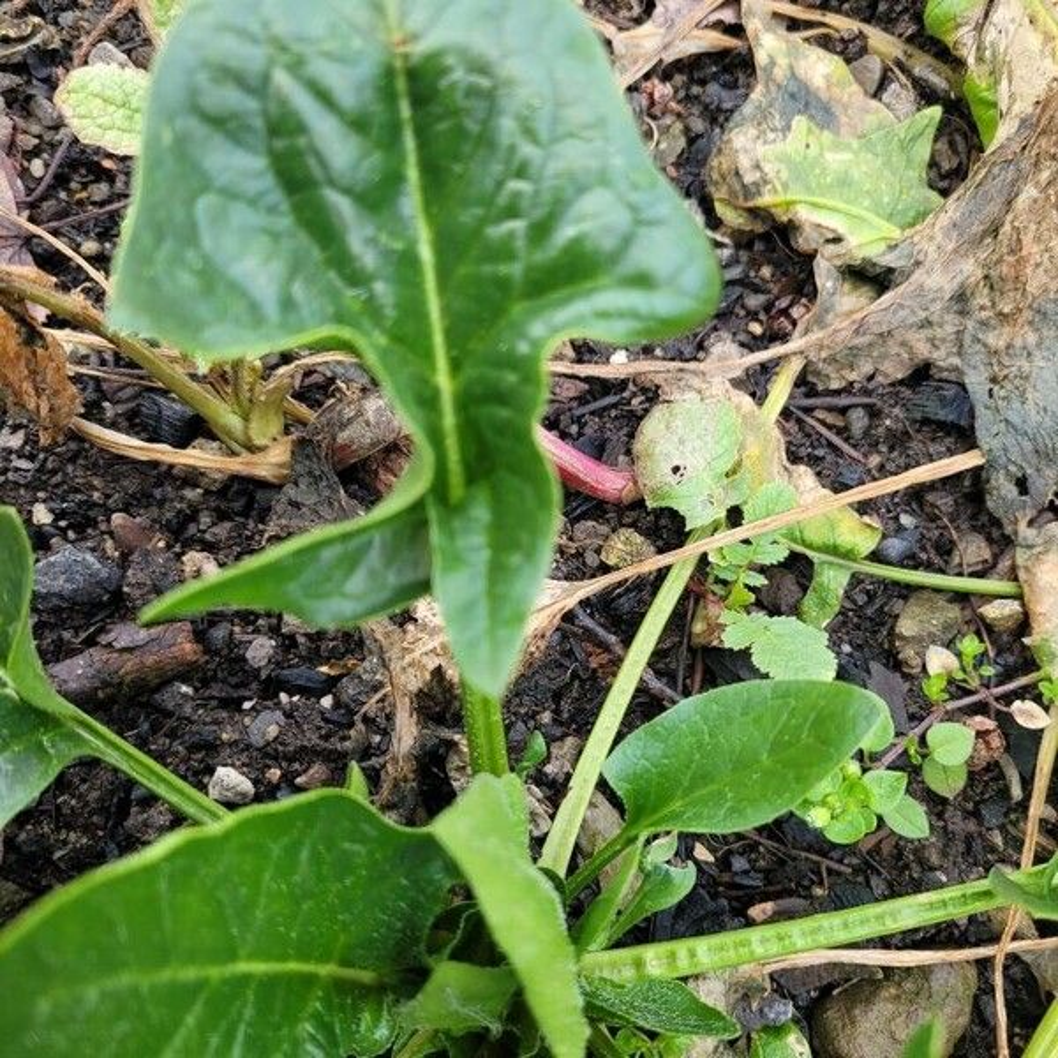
The distance from the camera to the twig at 774,522 is 372 millimetres.
Seen from the camera, of the large green leaf at 737,755 and the point at 884,508 the further one is the point at 884,508.
From the look of it, the small pebble at 74,581 is 354 millimetres from the camera.
Measured from the camera, the green stem at 796,935 is 321 millimetres away.
From the viewpoint of this photo, the point at 25,471 is 364 millimetres away.
From where the picture was taken, the point at 618,293 is about 260 millimetres away.
